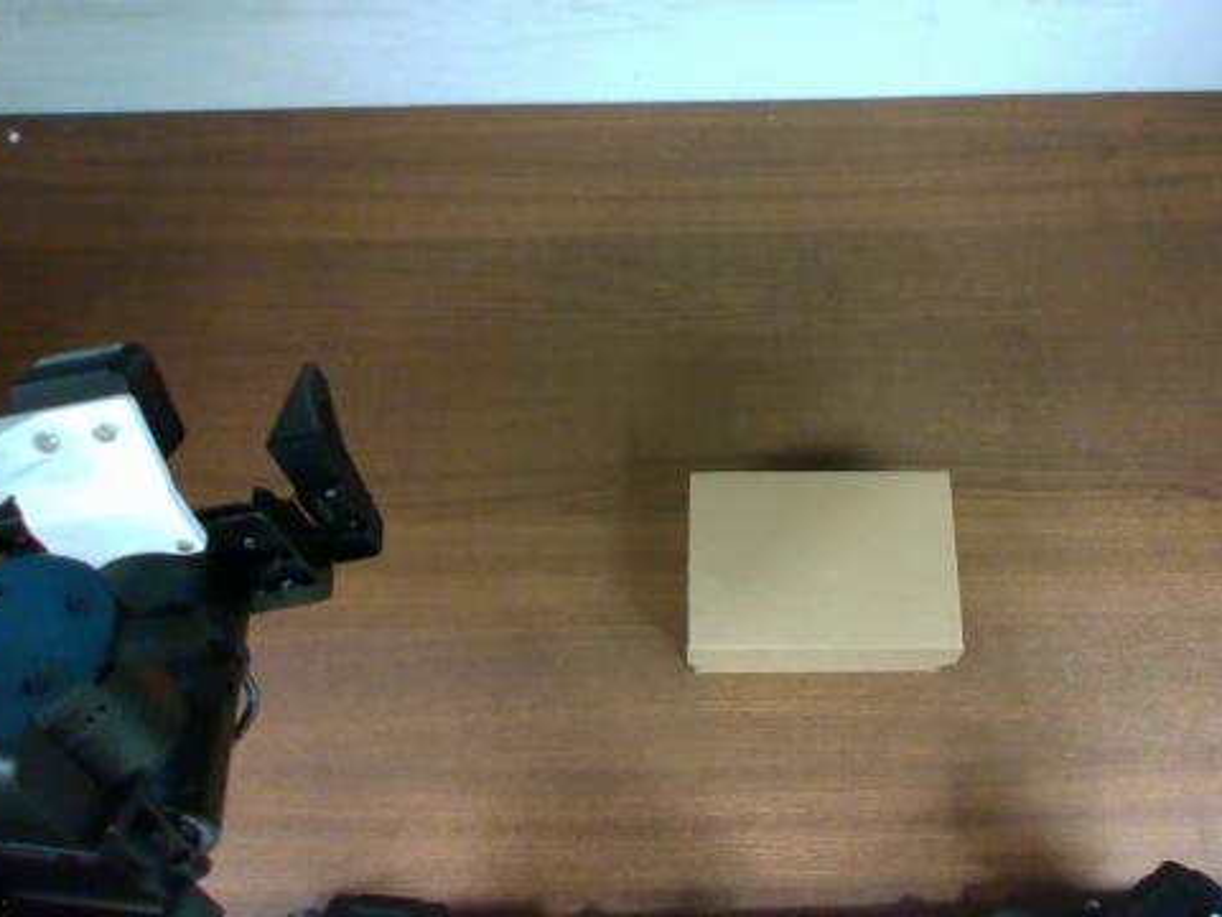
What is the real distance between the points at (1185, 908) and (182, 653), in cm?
57.2
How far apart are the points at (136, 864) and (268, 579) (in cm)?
13.2
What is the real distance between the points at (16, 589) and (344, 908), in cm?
42.4
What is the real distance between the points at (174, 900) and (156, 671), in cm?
7.3
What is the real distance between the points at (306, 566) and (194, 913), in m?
0.138
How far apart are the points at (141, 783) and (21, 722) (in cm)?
5.9
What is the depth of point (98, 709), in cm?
33.9
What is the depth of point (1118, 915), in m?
0.709
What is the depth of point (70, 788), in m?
0.339
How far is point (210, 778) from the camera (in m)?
0.401
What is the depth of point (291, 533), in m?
0.455
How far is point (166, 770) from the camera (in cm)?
38.8
